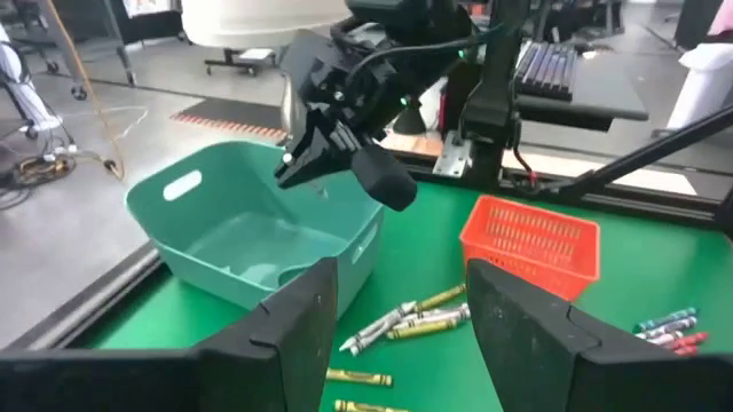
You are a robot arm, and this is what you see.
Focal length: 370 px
Along the gripper's pointing direction, how far is the fingertip plane from the yellow-green crayon @ (375,379)? 179 mm
Gripper frame: the yellow-green crayon @ (375,379)'s up/down offset from the tool axis? 217 mm down
How far apart sideways are the gripper tips and the yellow-green crayon @ (375,379), and in what direction? 6 mm left
